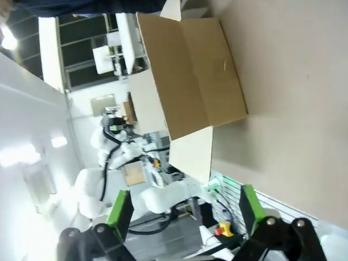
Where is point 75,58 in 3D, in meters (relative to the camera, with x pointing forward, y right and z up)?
(5.289, -2.864, 2.097)

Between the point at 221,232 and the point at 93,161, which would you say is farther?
the point at 93,161

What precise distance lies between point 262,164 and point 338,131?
0.226 metres

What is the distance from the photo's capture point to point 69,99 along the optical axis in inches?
210.16

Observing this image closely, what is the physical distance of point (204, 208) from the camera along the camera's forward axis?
2.284 meters

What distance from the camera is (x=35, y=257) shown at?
1668 mm

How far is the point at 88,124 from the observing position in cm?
562.4

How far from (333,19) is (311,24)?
4.1 centimetres

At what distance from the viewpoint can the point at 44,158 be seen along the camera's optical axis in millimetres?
3026

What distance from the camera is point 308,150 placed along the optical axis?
30.5 cm

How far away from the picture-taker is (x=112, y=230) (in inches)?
3.82

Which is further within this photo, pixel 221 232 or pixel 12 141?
pixel 12 141

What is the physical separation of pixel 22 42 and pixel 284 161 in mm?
5950

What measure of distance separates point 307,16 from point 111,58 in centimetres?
537.5

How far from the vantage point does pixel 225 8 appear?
406 mm

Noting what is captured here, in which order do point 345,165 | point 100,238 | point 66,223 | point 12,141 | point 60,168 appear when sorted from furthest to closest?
point 60,168 > point 66,223 > point 12,141 > point 345,165 > point 100,238

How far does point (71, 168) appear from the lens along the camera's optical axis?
4.391 meters

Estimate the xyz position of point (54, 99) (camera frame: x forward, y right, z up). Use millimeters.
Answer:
(4361, -2897, 765)

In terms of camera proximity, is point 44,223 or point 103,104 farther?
point 103,104

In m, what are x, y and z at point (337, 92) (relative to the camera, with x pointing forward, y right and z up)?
(0.224, 0.233, 0.055)

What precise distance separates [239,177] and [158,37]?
42.8 cm

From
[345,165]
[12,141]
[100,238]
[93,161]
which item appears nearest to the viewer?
[100,238]

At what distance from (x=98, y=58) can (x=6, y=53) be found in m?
2.416
